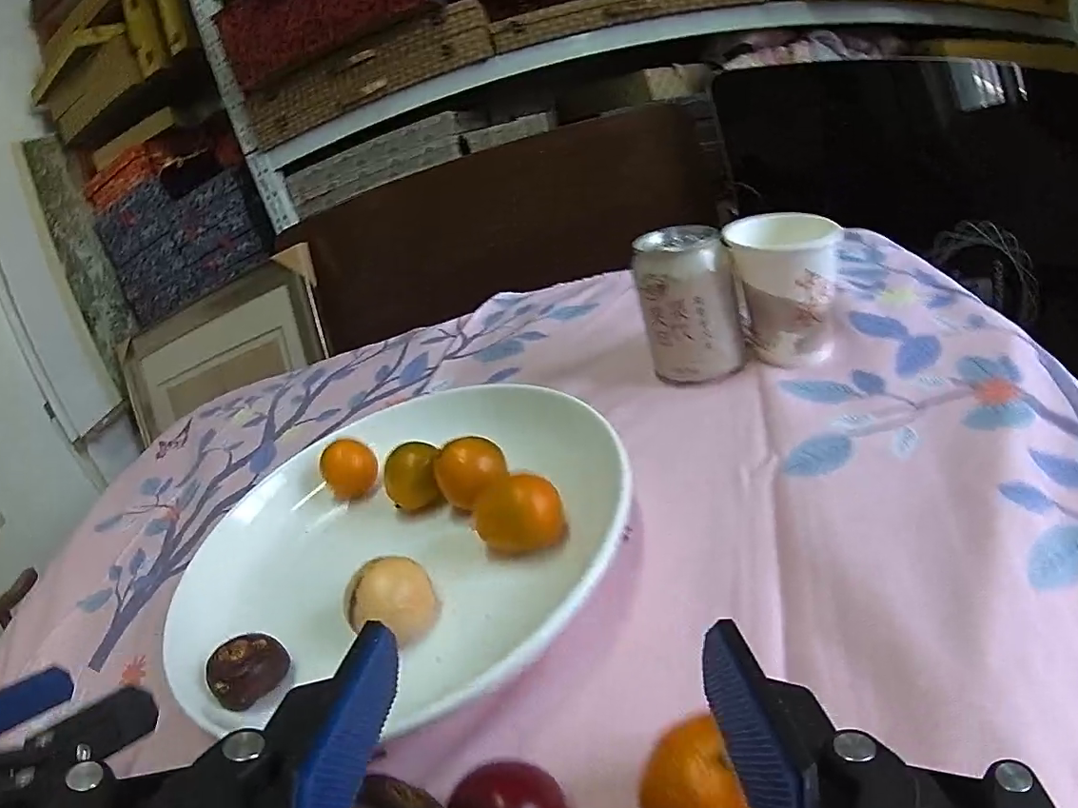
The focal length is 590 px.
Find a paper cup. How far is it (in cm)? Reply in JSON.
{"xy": [781, 288], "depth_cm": 31.0}
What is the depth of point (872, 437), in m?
0.26
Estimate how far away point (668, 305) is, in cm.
33.8
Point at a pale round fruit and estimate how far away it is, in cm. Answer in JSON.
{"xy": [394, 597], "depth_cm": 23.7}
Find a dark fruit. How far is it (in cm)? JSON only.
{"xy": [247, 669], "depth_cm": 22.1}
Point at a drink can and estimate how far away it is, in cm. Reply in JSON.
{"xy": [688, 306], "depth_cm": 33.3}
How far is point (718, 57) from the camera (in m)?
0.93
